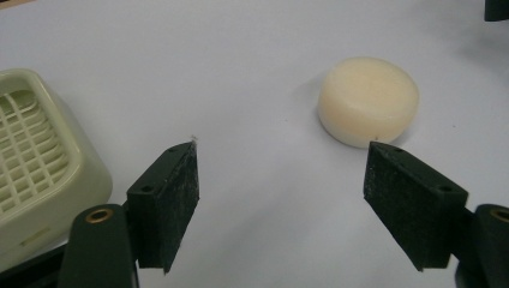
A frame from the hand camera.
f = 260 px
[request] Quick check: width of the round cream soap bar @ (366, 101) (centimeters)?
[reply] 6.4 centimeters
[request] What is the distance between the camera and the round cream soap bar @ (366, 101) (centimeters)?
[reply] 16.9 centimeters
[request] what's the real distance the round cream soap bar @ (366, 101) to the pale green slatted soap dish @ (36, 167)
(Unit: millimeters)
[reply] 213 millimeters
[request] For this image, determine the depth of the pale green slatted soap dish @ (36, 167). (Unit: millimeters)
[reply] 161 millimeters
